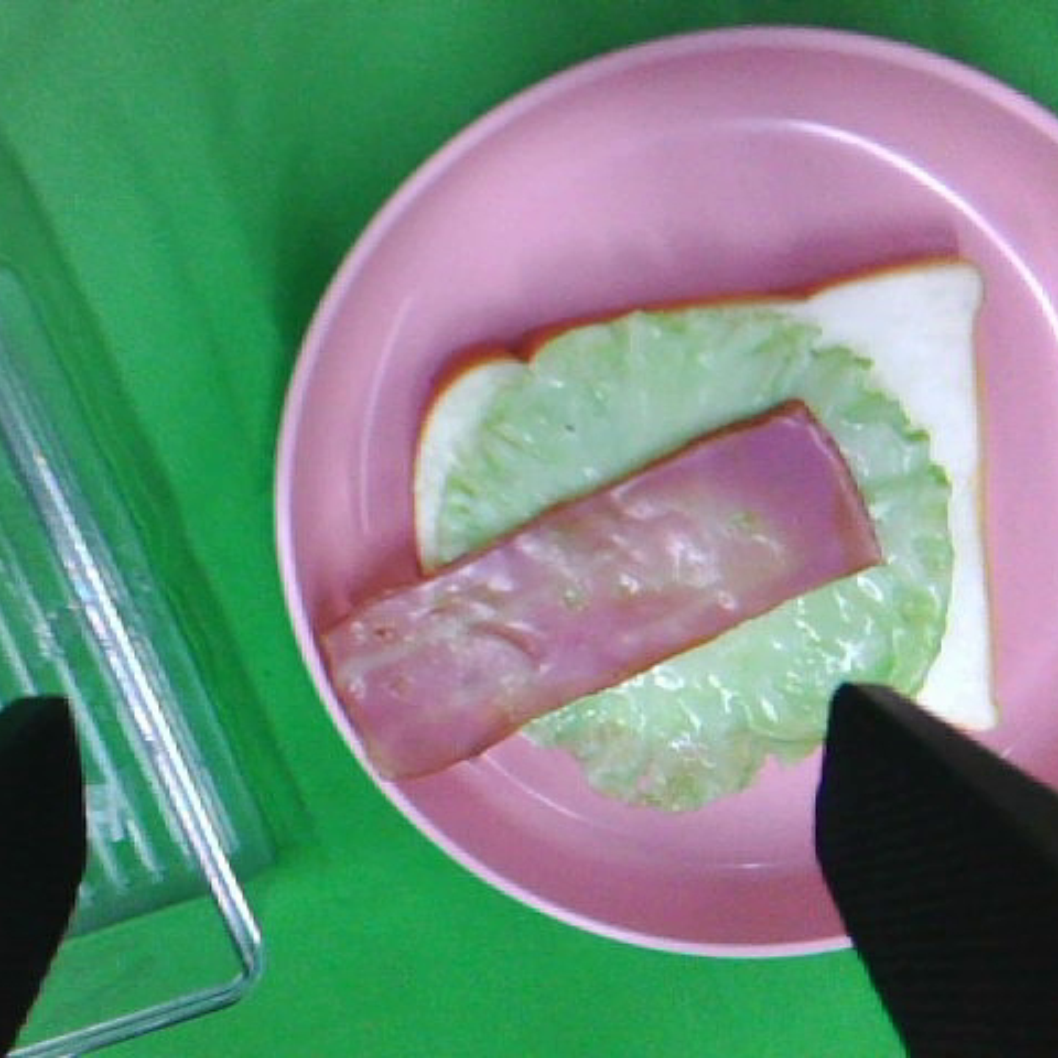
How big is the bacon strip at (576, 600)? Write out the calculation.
True span ≈ 12.7 cm
Endpoints: (347, 711), (848, 471)
Span in pixels = √((848 − 347)² + (711 − 471)²) = 556 px
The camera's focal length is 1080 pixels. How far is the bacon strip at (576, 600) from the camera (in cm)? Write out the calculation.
Distance from the camera = focal length × true span / span in pixels = 1080 × 12.7 / 556 = 24.7 cm
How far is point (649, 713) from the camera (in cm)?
26.1
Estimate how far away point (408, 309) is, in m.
0.255
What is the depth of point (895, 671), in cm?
25.3
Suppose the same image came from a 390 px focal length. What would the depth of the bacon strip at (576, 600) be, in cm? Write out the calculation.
Distance from the camera = focal length × true span / span in pixels = 390 × 12.7 / 556 = 8.9 cm
